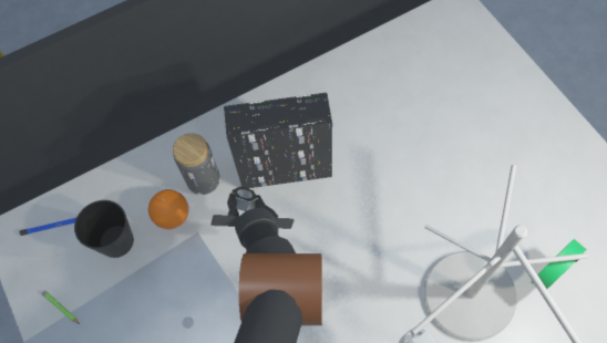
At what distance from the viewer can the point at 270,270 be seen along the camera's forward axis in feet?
2.661

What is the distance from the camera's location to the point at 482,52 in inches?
49.17

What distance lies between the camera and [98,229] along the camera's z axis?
3.561 ft

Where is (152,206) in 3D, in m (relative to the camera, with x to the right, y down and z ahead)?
(-0.259, 0.060, 1.063)

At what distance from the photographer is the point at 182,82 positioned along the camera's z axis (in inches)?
49.48

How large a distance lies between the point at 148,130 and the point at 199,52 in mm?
221

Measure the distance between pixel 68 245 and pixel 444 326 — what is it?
2.190ft

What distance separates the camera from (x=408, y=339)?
82.8 cm

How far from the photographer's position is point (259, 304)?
784 millimetres

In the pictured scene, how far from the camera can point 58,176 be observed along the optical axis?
1.289m

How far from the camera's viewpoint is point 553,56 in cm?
236.7

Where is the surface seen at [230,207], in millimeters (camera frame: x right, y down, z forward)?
(-112, 56, 958)

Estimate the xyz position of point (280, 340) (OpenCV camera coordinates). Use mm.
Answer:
(-28, 206, 747)

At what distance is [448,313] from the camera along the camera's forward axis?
100.6 centimetres

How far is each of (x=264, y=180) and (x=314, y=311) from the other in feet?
1.194
